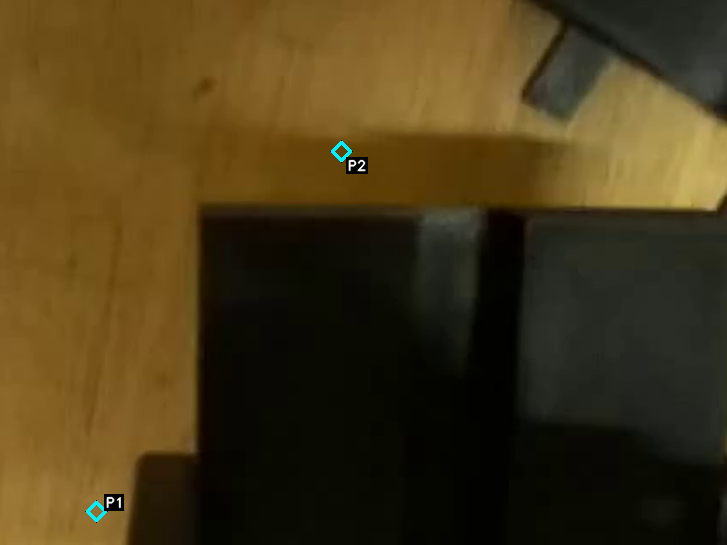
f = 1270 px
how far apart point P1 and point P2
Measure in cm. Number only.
7.3
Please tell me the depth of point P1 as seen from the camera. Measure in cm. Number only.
20.8
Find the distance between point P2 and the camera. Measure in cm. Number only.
20.0
